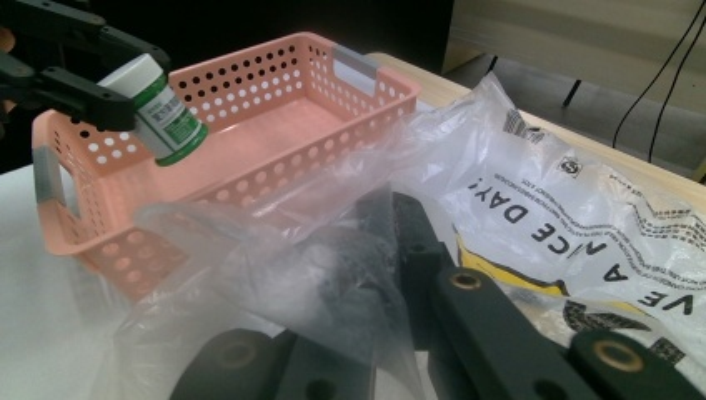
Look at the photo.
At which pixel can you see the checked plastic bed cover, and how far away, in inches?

Checked plastic bed cover not visible.

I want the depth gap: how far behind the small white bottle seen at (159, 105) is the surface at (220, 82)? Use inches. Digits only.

8

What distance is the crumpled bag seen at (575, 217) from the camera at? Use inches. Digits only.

10

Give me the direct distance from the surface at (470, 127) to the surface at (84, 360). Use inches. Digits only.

13

